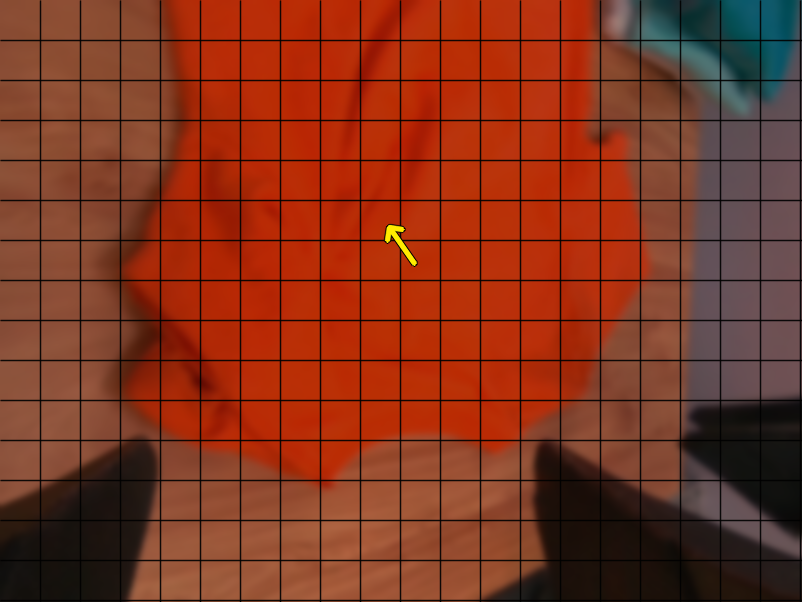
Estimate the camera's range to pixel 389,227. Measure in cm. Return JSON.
{"estimate_cm": 36.5}
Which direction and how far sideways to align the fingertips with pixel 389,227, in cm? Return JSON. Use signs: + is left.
{"left_cm": -2.3}
